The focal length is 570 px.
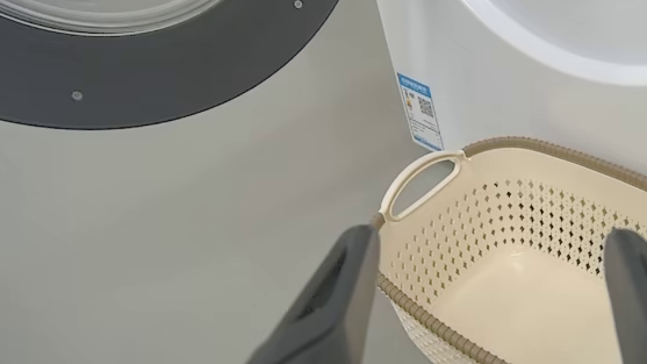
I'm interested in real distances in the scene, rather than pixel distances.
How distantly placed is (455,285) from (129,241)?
0.430 m

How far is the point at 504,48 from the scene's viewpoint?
0.492 metres

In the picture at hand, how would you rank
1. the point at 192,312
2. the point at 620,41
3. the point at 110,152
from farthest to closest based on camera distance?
the point at 110,152
the point at 192,312
the point at 620,41

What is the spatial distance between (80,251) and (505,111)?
557 millimetres

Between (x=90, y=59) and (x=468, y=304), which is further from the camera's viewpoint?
(x=468, y=304)

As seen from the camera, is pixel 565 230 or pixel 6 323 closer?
pixel 565 230

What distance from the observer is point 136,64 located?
494mm

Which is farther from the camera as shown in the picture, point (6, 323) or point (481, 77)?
point (6, 323)

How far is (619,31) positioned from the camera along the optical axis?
0.397m

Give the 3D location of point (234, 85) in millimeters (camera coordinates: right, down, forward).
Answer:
(-75, -85, 532)

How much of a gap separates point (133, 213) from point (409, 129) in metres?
0.381

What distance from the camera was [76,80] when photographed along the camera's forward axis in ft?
1.598

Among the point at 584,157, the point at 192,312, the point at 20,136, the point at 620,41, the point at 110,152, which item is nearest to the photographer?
the point at 620,41

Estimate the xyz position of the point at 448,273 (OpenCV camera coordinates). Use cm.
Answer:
(12.0, 9.0, 55.1)

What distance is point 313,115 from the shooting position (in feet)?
2.975

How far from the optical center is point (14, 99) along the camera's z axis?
0.483m

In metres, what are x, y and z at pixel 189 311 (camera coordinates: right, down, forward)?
(-0.133, 0.134, 0.659)

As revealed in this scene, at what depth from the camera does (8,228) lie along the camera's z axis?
0.893 metres

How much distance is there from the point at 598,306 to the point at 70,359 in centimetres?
52.4

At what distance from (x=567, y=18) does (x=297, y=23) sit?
233 mm

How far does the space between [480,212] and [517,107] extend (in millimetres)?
109

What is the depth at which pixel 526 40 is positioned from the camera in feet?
1.562

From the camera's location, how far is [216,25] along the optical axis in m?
0.492
